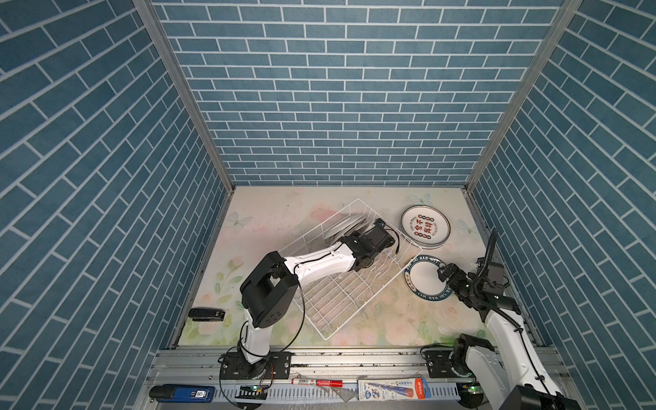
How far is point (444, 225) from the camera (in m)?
1.04
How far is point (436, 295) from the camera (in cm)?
88.5
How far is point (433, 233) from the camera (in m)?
1.02
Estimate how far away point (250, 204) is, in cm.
116.1
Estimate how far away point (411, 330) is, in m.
0.82
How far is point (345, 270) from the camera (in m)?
0.62
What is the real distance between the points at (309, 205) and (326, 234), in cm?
23.0
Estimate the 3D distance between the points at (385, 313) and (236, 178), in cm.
91.9
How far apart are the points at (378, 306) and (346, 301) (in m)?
0.11
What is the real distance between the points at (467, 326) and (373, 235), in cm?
47.5
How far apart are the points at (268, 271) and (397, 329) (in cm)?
54.0
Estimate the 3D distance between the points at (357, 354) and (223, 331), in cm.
44.1
